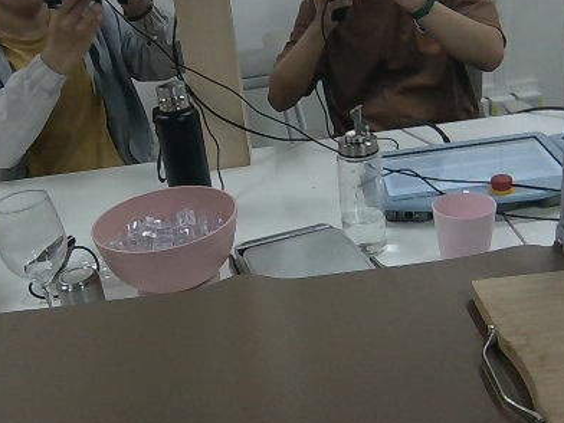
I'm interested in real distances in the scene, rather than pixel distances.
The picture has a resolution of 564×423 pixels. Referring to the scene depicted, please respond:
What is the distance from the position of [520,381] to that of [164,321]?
0.320 m

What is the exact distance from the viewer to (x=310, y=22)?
5.068 ft

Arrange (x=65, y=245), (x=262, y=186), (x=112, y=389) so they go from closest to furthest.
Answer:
(x=112, y=389), (x=65, y=245), (x=262, y=186)

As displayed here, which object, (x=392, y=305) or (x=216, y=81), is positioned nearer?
(x=392, y=305)

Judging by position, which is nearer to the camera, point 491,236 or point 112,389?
point 112,389

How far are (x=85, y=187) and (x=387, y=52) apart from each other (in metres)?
0.770

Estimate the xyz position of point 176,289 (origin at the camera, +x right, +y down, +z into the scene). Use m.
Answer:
(-0.137, 0.101, 0.860)

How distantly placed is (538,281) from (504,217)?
1.207 ft

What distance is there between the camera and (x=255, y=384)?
21.75 inches

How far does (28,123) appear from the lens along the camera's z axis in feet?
3.953

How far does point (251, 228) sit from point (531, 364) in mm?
581

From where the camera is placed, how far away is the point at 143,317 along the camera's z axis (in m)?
0.660

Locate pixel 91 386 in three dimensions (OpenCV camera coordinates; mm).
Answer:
(-165, 151, 573)

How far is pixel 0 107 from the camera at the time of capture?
1189 mm

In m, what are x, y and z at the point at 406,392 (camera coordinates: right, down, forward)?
(0.095, 0.138, 0.525)

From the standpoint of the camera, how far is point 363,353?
0.573m

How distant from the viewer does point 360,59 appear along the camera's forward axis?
1587 millimetres

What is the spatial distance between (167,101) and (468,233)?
19.04 inches

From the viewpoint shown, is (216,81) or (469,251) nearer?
(469,251)

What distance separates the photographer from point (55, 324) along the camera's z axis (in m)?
0.664

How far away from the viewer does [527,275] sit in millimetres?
619

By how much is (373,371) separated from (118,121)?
3.592ft

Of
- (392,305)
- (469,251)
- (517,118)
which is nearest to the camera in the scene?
(392,305)
